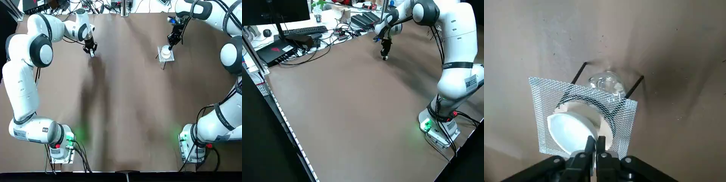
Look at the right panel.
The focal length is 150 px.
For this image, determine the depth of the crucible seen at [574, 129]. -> Roughly 0.163 metres.
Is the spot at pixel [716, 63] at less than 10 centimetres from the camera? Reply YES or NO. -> NO.
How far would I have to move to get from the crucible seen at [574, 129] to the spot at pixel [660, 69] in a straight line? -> Roughly 0.172 metres.
